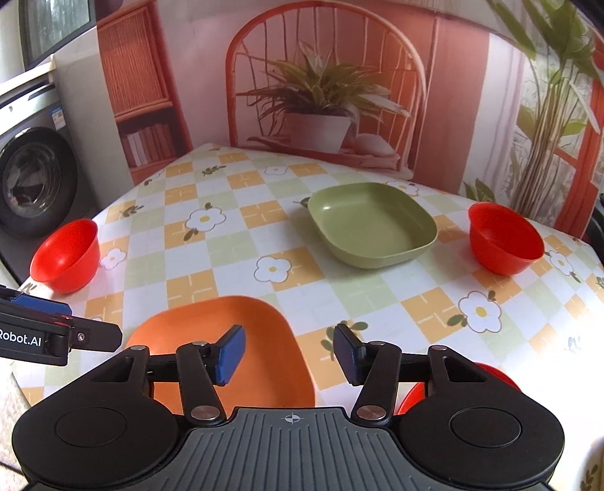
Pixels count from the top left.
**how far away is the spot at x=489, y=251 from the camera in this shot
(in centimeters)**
26.4 centimeters

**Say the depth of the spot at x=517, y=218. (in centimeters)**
29.3 centimeters

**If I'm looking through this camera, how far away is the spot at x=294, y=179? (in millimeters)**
453 millimeters

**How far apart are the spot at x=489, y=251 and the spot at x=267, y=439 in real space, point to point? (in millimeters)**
321 millimeters

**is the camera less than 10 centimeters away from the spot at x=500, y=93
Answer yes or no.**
no

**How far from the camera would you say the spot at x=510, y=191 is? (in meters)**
0.473 meters

